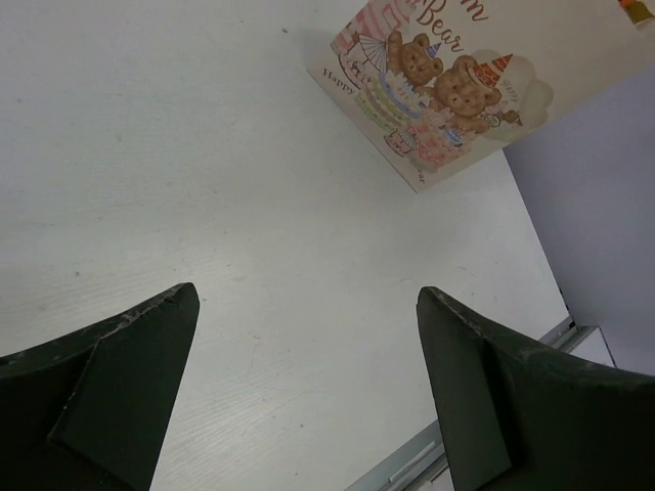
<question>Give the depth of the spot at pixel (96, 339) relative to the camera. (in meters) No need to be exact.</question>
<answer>0.09 meters</answer>
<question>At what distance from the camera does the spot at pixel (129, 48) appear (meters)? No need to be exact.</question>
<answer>0.36 meters</answer>
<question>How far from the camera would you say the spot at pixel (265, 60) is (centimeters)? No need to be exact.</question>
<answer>45 centimeters</answer>
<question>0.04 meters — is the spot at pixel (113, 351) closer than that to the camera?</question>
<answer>no</answer>
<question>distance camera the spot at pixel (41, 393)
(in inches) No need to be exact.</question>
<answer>3 inches</answer>
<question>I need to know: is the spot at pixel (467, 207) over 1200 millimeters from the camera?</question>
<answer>no</answer>
